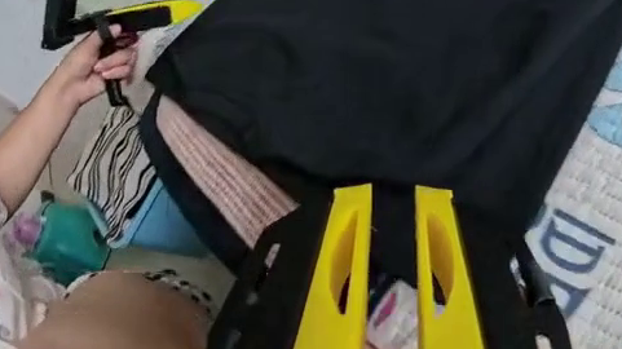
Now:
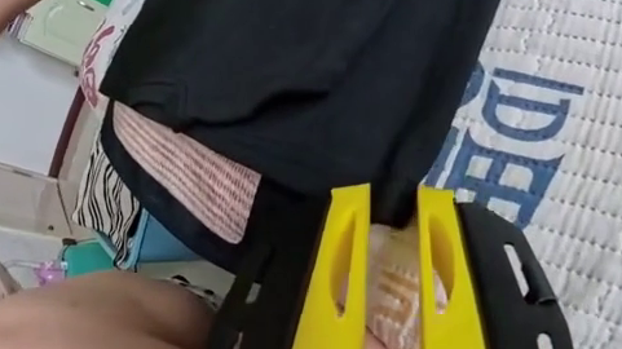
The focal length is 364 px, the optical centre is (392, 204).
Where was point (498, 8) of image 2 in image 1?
[567, 155]
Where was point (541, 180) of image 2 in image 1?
[573, 302]
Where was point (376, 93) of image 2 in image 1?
[461, 202]
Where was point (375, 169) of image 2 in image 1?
hidden
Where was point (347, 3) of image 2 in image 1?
[449, 114]
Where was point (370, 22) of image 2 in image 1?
[468, 141]
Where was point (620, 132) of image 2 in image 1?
out of view
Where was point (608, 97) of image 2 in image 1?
out of view
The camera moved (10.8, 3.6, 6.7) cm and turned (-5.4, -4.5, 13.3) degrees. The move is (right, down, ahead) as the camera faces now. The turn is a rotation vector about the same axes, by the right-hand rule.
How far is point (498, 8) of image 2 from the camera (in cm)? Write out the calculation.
Match in image 1: (567, 155)
Lens distortion: too large to triangulate
Depth ≈ 27.7 cm
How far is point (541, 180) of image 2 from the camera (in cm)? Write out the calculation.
Match in image 1: (573, 302)
Lens distortion: too large to triangulate
Depth ≈ 24.1 cm
